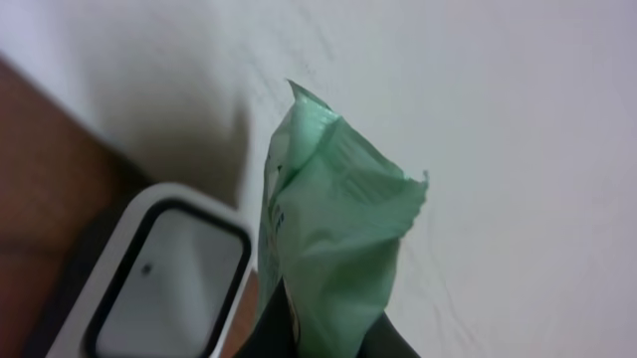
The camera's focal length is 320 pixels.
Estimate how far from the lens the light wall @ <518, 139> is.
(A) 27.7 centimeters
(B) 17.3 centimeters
B
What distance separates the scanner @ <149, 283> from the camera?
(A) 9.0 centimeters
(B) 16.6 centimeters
B
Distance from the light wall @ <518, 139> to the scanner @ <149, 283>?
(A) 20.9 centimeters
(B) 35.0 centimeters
A
